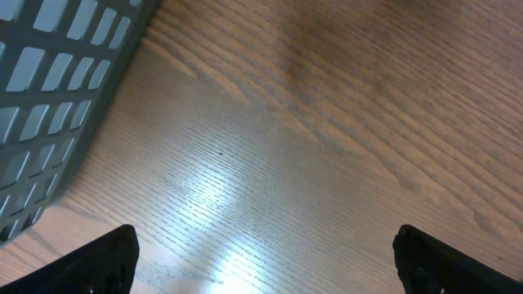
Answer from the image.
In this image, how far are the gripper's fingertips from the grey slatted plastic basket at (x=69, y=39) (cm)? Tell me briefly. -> About 16.0cm straight-line.
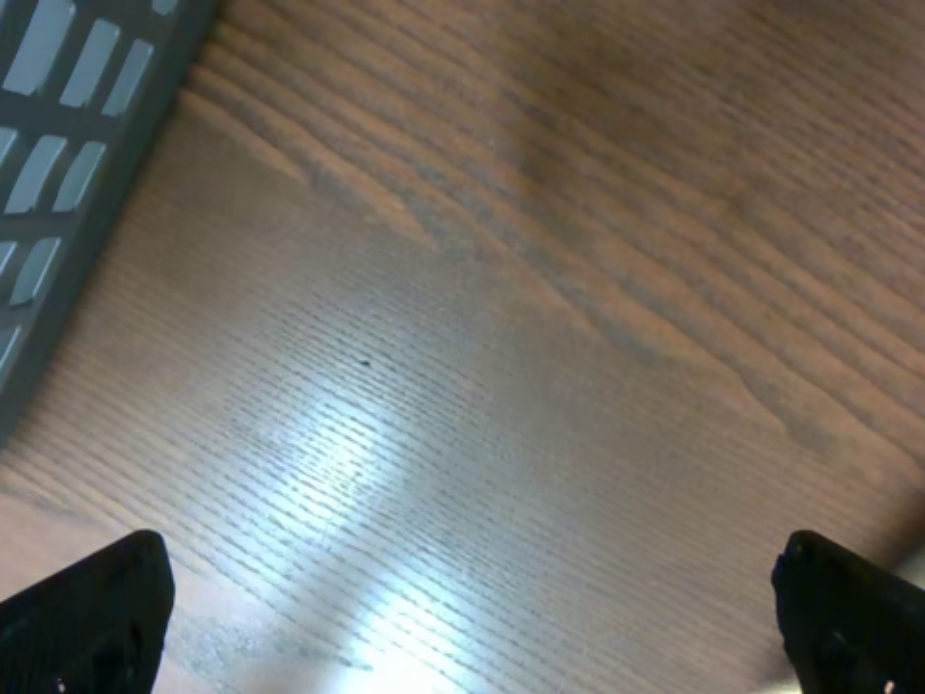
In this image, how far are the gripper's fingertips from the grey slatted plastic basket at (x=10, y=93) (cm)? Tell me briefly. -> About 16.0cm straight-line.
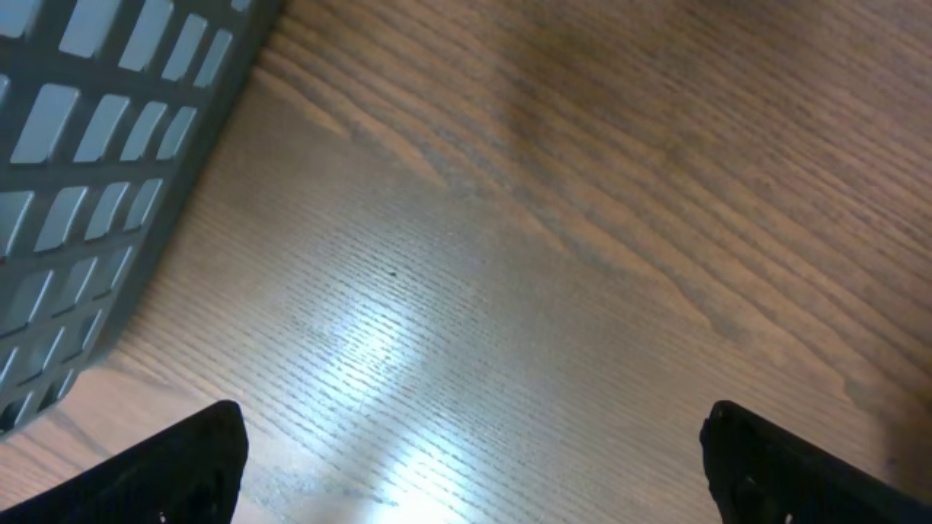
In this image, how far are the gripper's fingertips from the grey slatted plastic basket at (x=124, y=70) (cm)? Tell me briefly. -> About 16.0cm straight-line.
